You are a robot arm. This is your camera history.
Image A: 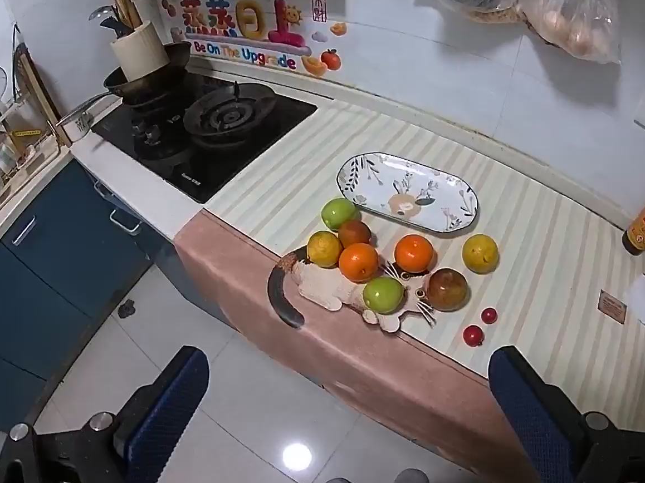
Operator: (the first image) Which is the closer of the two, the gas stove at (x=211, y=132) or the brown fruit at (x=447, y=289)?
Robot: From the camera's viewpoint, the closer of the gas stove at (x=211, y=132) and the brown fruit at (x=447, y=289) is the brown fruit.
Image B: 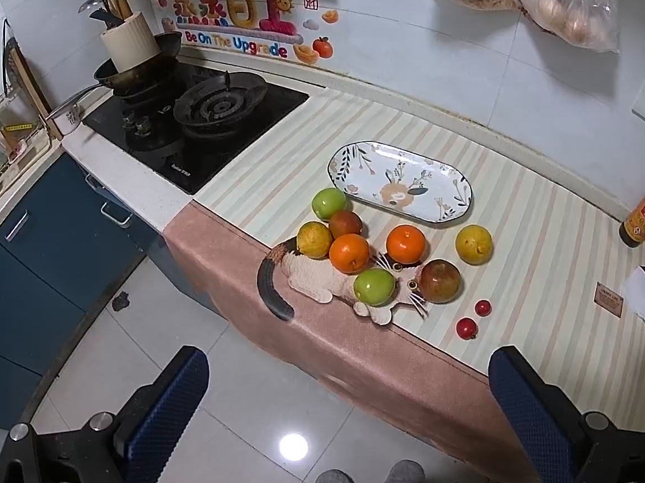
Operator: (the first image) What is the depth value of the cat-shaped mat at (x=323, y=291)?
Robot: From where the picture was taken, the cat-shaped mat at (x=323, y=291) is about 54.7 cm away.
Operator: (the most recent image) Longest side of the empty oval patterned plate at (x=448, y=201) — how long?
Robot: The physical length of the empty oval patterned plate at (x=448, y=201) comes to roughly 28.2 cm.
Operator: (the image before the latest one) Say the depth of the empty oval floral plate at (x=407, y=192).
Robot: In camera coordinates, the empty oval floral plate at (x=407, y=192) has a depth of 65.7 cm.
